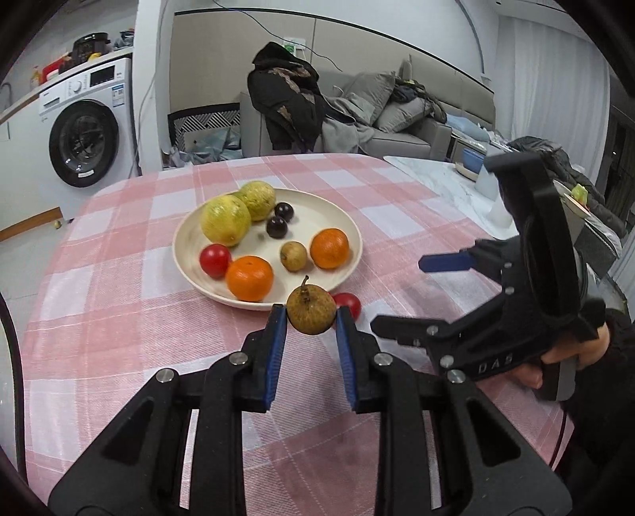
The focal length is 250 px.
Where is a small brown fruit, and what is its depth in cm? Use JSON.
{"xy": [310, 310], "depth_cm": 11.3}
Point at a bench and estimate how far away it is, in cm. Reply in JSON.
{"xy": [119, 318], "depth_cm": 16.6}
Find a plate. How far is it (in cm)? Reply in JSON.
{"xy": [349, 222], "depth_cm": 27.5}
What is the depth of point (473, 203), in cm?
69.1
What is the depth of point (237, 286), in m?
0.184
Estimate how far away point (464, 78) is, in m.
1.872
